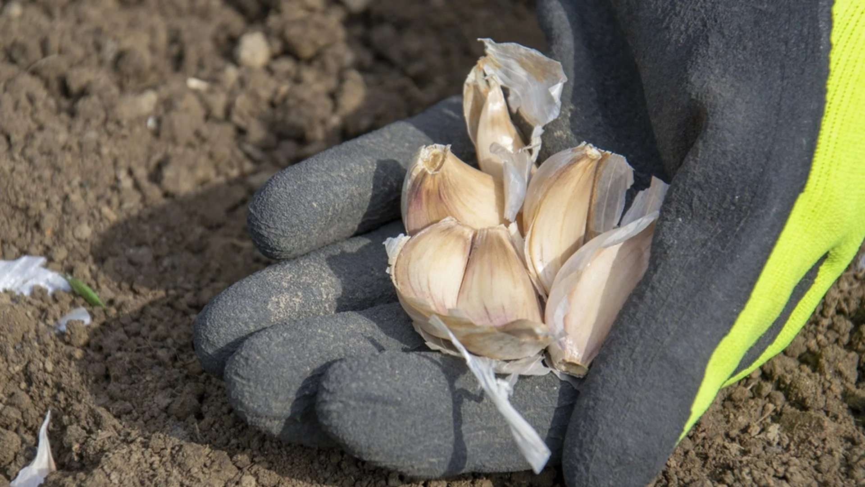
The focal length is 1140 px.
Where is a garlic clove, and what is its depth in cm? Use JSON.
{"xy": [595, 291], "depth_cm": 21.0}
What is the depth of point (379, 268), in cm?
23.2
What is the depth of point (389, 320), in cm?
21.8
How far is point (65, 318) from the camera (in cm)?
24.7
